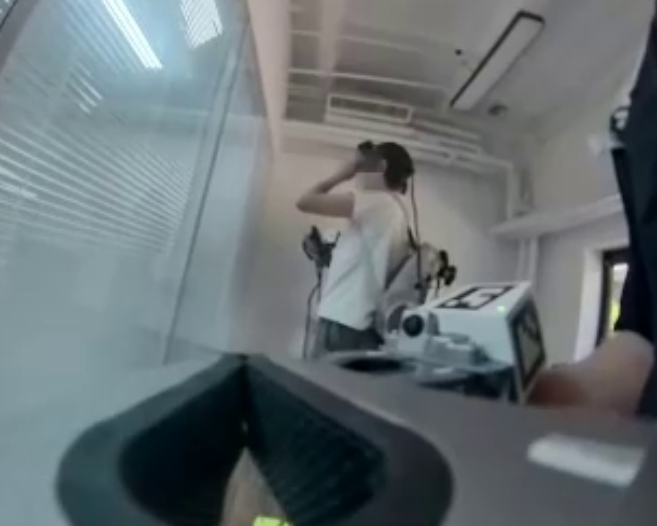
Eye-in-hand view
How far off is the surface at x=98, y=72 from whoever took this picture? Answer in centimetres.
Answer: Close to 46.3 centimetres.
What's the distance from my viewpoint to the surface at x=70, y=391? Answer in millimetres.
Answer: It's about 592 millimetres away.
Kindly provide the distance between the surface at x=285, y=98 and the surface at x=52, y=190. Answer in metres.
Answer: Best guess: 3.498 metres.
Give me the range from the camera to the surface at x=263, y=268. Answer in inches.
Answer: 130.1 inches from the camera.
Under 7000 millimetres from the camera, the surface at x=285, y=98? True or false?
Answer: True
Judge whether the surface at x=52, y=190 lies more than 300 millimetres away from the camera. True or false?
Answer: True
